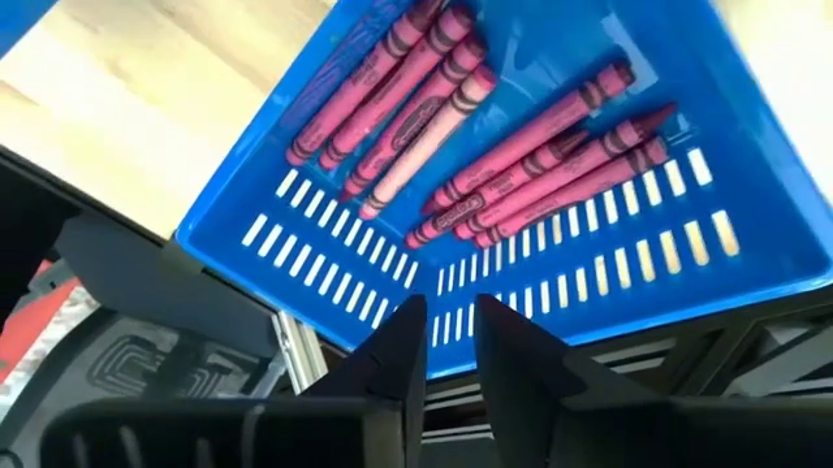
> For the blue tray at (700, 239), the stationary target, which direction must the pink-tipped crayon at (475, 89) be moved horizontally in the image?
right
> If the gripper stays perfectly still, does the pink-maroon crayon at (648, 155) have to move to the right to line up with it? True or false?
false
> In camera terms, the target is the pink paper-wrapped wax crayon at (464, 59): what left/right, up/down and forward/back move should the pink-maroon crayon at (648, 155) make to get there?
2.3 inches to the left, 1.1 inches up, 0.3 inches back
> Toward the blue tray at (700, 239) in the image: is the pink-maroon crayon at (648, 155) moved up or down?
down
